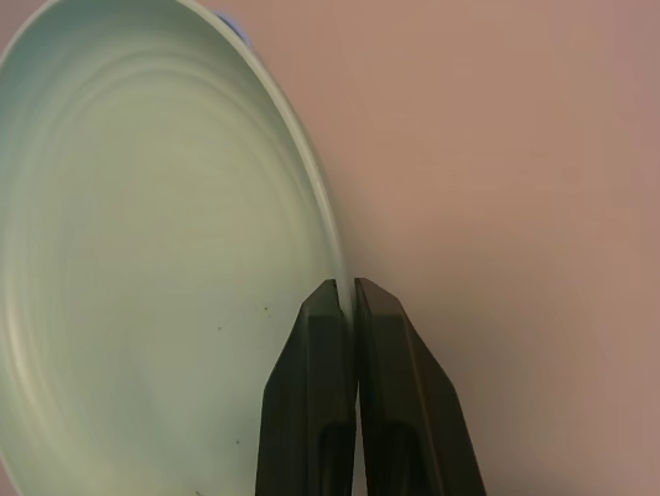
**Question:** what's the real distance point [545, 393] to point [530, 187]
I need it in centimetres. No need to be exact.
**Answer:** Looks like 8 cm.

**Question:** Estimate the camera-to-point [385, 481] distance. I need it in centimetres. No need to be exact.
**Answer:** Point [385, 481] sits about 8 cm away.

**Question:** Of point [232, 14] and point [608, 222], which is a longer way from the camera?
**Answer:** The farther one is point [232, 14].

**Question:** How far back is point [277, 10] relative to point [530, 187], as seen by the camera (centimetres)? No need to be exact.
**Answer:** The gap is 9 cm.

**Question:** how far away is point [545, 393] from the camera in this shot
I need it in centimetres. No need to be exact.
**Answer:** Roughly 17 cm from the viewpoint.

